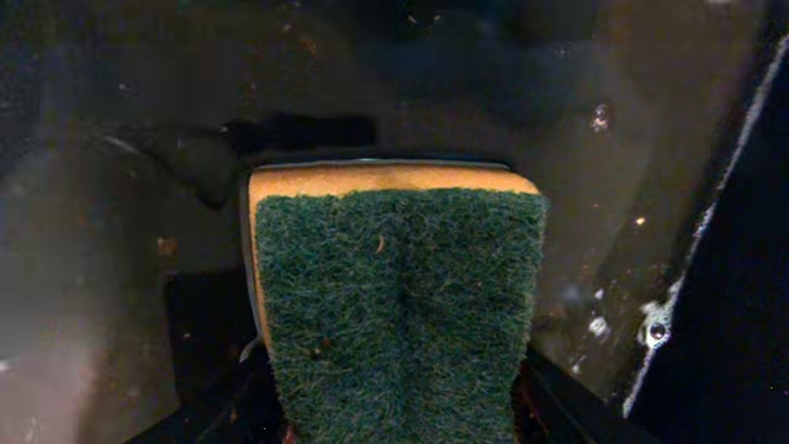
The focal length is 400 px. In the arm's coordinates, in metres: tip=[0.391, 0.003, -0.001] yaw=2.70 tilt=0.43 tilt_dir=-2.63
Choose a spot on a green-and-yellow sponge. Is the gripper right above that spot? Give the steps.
Green-and-yellow sponge: at (401, 296)
Going straight down, the gripper lands at: (394, 364)
Offset right in the image ≈ -0.003 m
Offset up in the image ≈ 0.022 m
Image right, in the arm's axes = (cos(yaw), sin(yaw)) = (cos(2.70), sin(2.70)) = (-0.904, 0.427)
Image up, in the arm's axes = (-sin(yaw), cos(yaw)) = (-0.427, -0.904)
Move = offset right × image right + offset up × image up = -0.003 × (-0.904, 0.427) + 0.022 × (-0.427, -0.904) = (-0.007, -0.021) m
New position = tip + move = (0.391, 0.003) + (-0.007, -0.021) = (0.384, -0.018) m
Length of the move = √((-0.007)² + (-0.021)²) = 0.022 m
Lined up (within 0.02 m)? 0.022 ≥ 0.02, so no
